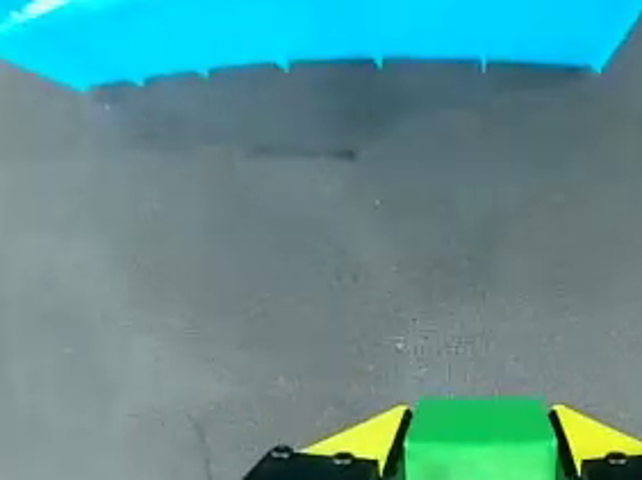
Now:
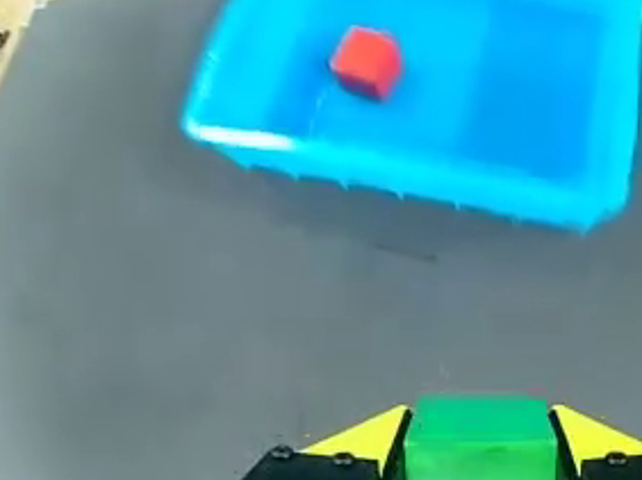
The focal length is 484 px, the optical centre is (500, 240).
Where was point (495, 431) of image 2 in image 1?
moved
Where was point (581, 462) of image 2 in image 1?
on the gripper
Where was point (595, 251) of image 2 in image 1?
[625, 103]
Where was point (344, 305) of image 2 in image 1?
[223, 266]
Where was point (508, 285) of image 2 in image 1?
[486, 180]
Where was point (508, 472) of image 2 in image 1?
moved
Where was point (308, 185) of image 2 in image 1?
[163, 89]
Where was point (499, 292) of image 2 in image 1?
[472, 195]
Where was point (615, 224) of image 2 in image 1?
out of view
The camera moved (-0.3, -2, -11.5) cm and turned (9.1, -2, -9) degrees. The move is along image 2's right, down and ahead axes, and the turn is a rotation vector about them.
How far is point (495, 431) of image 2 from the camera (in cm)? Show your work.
In image 1: it moved, so can't triangulate
Depth: about 10.0 cm
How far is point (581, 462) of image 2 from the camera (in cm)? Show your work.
In image 1: it moves with the camera, so can't triangulate
Depth: about 8.7 cm
